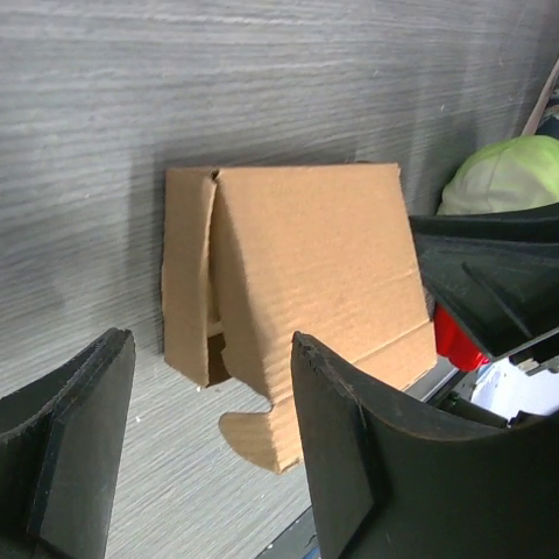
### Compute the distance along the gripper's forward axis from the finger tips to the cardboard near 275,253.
About 31 mm along the axis.

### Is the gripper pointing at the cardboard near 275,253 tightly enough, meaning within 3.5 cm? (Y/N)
Y

